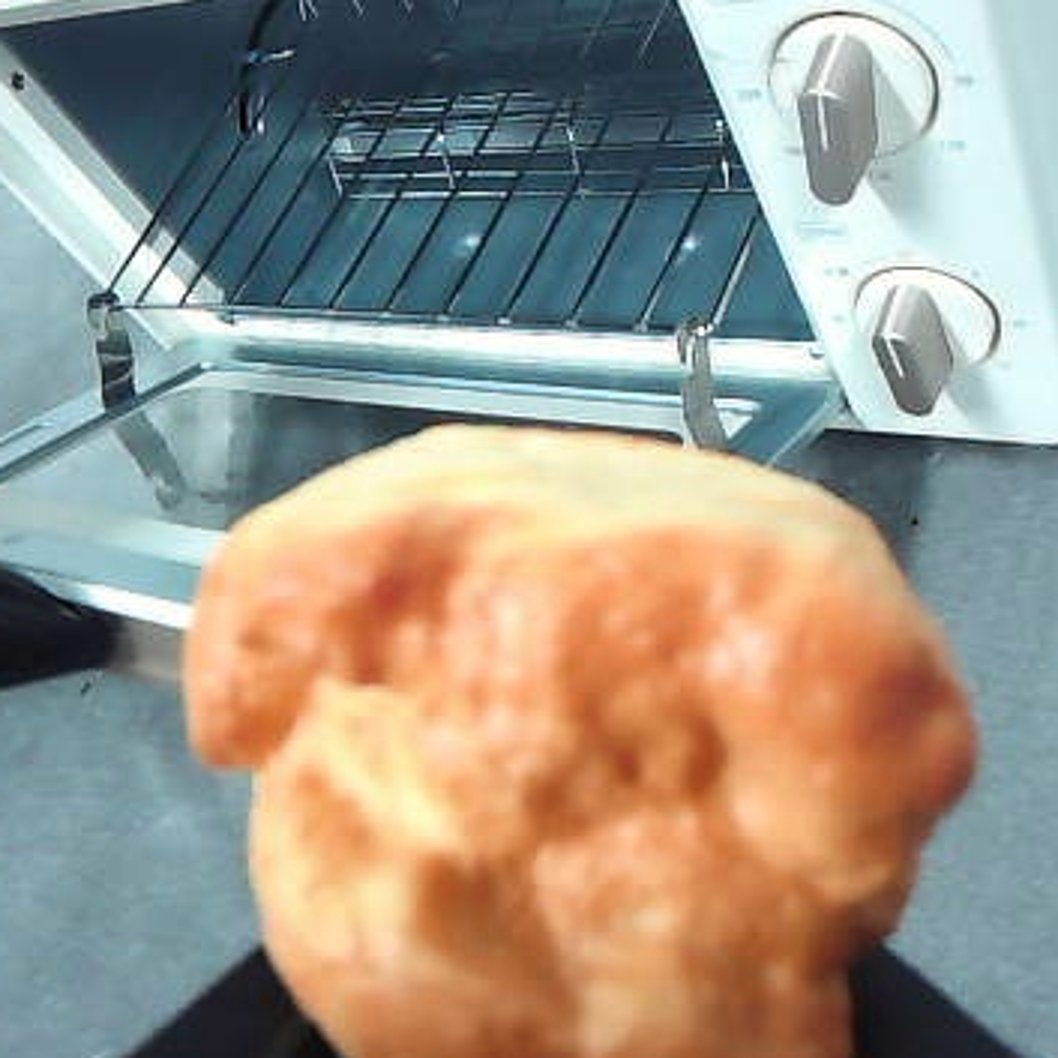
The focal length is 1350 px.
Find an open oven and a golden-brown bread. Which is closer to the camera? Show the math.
Open oven: at (1017, 34), depth: about 27.4 cm
Golden-brown bread: at (582, 783), depth: about 7.5 cm
Comparison: 7.5 < 27.4
Answer: golden-brown bread
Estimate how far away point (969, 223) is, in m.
0.31
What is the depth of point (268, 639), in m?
0.08
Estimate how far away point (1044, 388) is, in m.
0.35
